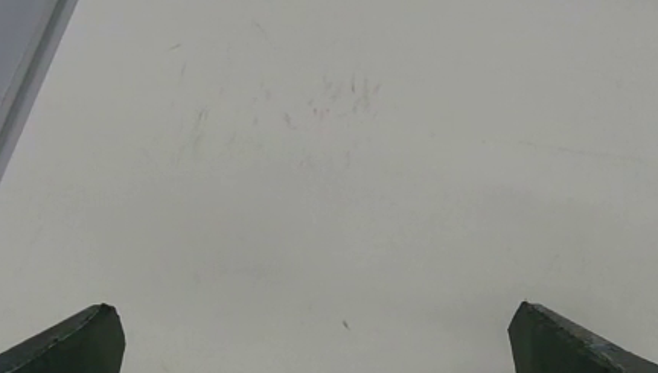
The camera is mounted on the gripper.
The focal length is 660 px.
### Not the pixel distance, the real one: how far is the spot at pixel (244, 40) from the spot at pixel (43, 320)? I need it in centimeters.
28.8 centimeters.

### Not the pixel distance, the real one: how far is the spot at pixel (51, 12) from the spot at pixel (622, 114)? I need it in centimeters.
53.2 centimeters.

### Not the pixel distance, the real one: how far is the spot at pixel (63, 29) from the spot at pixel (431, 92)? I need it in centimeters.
34.5 centimeters.

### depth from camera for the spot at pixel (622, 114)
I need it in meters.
0.547 meters.

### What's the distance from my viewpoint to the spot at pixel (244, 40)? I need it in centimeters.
59.2 centimeters.

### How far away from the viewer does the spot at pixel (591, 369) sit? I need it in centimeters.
10.4 centimeters.

